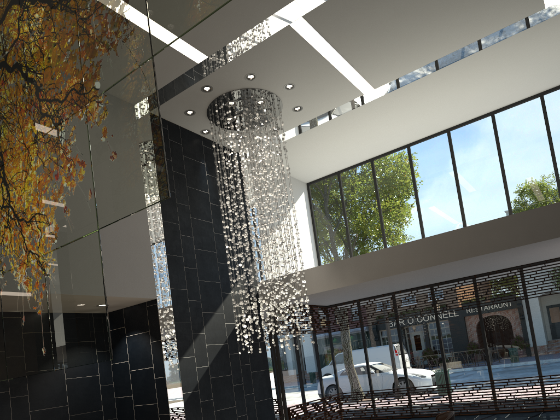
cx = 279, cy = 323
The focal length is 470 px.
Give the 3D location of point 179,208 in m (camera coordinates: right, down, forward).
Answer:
(-1.70, -1.94, 7.97)

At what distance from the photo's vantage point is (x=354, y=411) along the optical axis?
11.0 m

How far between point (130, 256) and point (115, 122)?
17.2 feet

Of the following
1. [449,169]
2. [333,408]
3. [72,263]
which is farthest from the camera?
[333,408]

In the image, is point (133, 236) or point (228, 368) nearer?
point (133, 236)

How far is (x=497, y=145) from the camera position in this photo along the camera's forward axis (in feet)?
30.5

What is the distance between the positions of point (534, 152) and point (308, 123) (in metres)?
4.33

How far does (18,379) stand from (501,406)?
853cm

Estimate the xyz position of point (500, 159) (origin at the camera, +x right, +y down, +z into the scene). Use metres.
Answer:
(4.34, -3.21, 9.28)

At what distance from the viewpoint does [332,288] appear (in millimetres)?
8819

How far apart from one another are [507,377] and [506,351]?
52 centimetres

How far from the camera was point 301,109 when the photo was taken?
8319 millimetres

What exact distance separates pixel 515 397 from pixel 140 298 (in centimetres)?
721

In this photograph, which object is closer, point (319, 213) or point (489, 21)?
point (489, 21)

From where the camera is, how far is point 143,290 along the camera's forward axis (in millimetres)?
7055

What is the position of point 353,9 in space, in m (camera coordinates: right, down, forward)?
(0.94, -4.05, 6.07)

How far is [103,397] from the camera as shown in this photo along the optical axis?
7.68m

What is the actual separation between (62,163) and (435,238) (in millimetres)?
6619

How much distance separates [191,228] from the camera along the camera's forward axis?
321 inches

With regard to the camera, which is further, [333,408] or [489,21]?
[333,408]

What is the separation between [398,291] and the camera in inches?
410

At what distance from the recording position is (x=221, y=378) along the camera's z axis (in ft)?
26.7

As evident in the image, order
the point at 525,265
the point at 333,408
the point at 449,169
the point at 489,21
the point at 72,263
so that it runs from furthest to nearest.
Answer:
the point at 333,408 → the point at 449,169 → the point at 525,265 → the point at 489,21 → the point at 72,263
